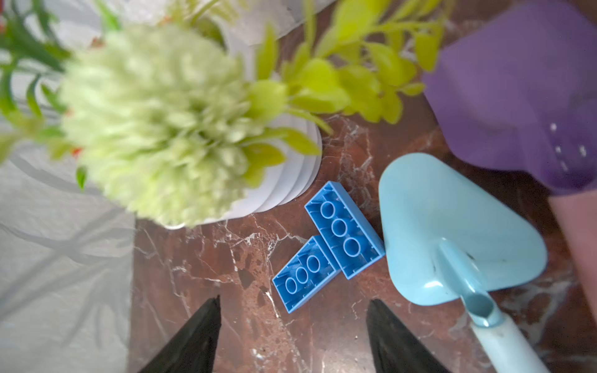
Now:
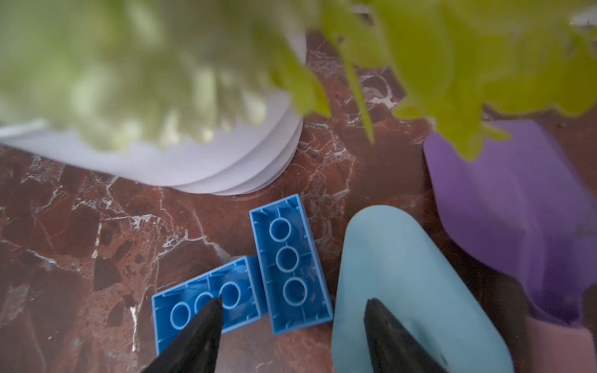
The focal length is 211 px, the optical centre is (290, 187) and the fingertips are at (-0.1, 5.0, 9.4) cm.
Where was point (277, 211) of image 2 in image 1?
[323, 198]
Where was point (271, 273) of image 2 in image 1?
[335, 240]
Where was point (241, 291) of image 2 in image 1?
[319, 259]
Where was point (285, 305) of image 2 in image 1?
[350, 258]
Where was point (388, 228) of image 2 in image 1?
[410, 173]
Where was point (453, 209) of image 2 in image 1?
[456, 134]
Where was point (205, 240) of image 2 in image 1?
[289, 236]
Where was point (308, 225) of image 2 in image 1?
[348, 198]
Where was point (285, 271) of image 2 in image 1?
[341, 236]
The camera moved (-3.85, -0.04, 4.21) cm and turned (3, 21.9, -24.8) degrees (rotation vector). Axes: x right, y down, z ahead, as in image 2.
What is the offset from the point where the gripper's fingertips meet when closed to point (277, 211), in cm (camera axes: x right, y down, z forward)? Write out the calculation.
Match in image 1: (323, 198)
Lens distortion: small
With the camera's turn undone = (323, 198) rotated by (-3, -21.9, 24.8) degrees = (233, 205)
Parallax in x = 233 − 277 = -44 px
Pixels from centre = 233 − 290 = -57 px
Depth = (focal length × move right − pixels from centre × move ahead) / parallax = (211 × (-3.85) − (-57) × 4.21) / (-44) = (-812.35 − (-239.97)) / (-44) = -572.38 / (-44) = 13.0 cm
Right of the camera = (x − centre x) × depth / focal length = (277 − 290) × 13.0 / 211 = -0.8 cm
Down from the camera = (y − centre y) × depth / focal length = (211 − 187) × 13.0 / 211 = 1.5 cm
From the fingertips = (right, down, depth) − fingertips = (-0.8, 1.5, 13.0) − (-0.1, 5.0, 9.4) = (-0.7, -3.5, 3.6) cm
Would the fingertips close on that exact spot? no
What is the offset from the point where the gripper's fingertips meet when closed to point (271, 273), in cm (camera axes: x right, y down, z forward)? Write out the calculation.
Match in image 1: (335, 240)
Lens distortion: small
With the camera's turn undone = (335, 240) rotated by (-3, -21.9, 24.8) degrees = (226, 249)
Parallax in x = 226 − 271 = -45 px
Pixels from centre = 226 − 290 = -64 px
Depth = (focal length × move right − pixels from centre × move ahead) / parallax = (211 × (-3.85) − (-64) × 4.21) / (-45) = (-812.35 − (-269.44)) / (-45) = -542.91 / (-45) = 12.1 cm
Right of the camera ≈ -1.1 cm
Down from the camera ≈ 4.6 cm
From the fingertips = (right, down, depth) − fingertips = (-1.1, 4.6, 12.1) − (-0.1, 5.0, 9.4) = (-1.0, -0.4, 2.7) cm
Would the fingertips close on that exact spot? no
